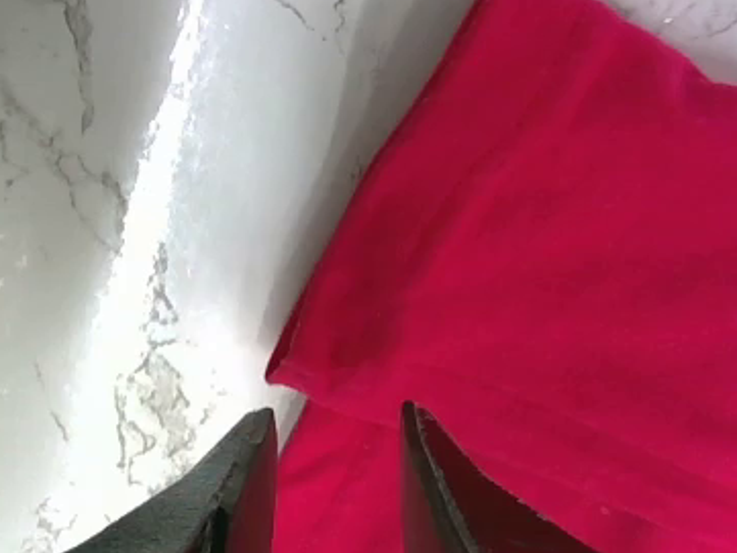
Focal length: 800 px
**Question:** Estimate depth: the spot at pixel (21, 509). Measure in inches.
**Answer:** Somewhere near 7.5 inches.

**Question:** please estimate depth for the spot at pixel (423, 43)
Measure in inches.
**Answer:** About 5.9 inches from the camera.

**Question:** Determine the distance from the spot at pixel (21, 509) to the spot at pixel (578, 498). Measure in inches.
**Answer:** About 5.3 inches, straight-line.

